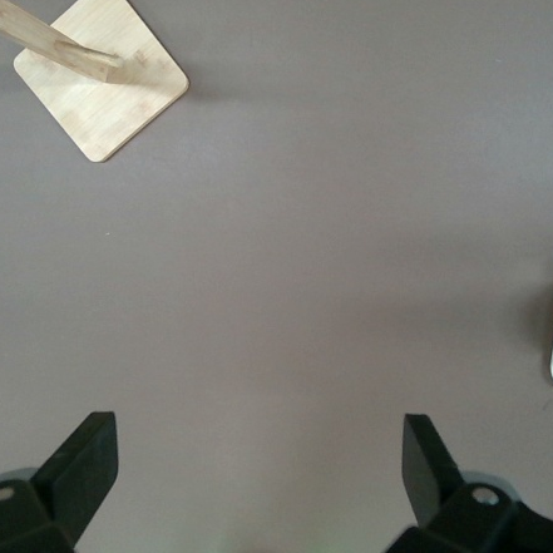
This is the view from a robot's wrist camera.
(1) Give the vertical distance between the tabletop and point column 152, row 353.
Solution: 0.0 centimetres
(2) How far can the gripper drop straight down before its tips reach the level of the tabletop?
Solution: 47.2 centimetres
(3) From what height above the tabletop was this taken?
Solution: 62.6 centimetres
